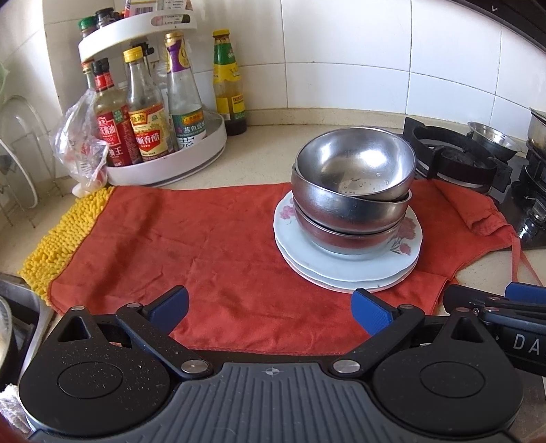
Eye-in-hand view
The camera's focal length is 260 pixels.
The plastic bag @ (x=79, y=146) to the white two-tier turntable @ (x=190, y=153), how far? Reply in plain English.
The segment joining the plastic bag @ (x=79, y=146) and the white two-tier turntable @ (x=190, y=153) has a length of 206 millimeters.
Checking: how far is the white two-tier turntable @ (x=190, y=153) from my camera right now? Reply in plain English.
The white two-tier turntable @ (x=190, y=153) appears at a camera distance of 435 millimeters.
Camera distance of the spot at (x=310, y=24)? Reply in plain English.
The distance between the lens and the spot at (x=310, y=24) is 474 millimeters.
